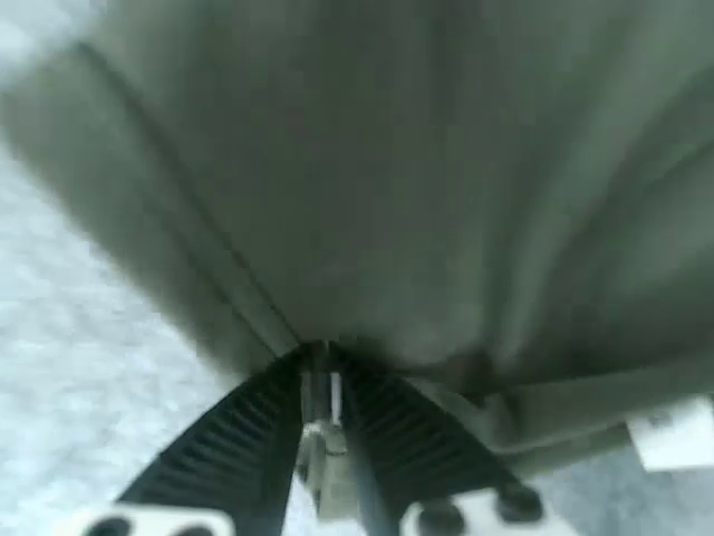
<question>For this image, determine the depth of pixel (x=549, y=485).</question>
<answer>17.1 cm.</answer>
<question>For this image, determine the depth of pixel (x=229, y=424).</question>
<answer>9.9 cm.</answer>
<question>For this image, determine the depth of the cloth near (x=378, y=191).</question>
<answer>13.3 cm.</answer>
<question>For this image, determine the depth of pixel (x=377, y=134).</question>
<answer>12.8 cm.</answer>
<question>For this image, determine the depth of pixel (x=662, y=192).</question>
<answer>13.2 cm.</answer>
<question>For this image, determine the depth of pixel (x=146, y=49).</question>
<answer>12.3 cm.</answer>
